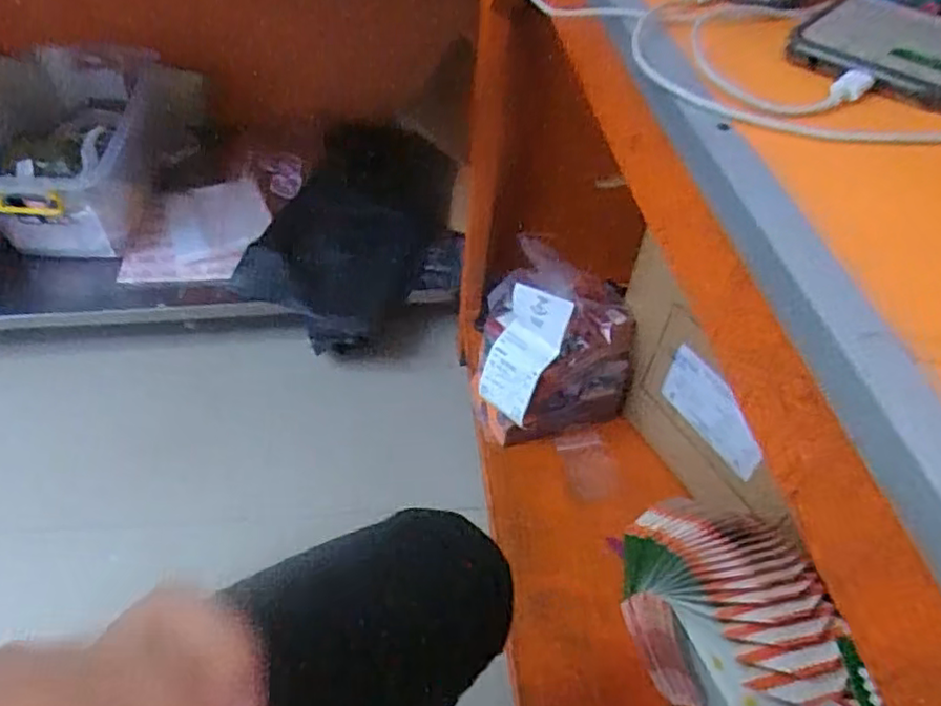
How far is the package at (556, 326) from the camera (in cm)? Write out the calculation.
Edges: (523, 234), (523, 442)
Real span ~ 29.4 cm
Span in the image = 442 - 234 = 208 px
Focal length ~ 680 px
Distance from the camera = focal length * real span / span in the image = 680 * 29.4 / 208 = 96.1 cm
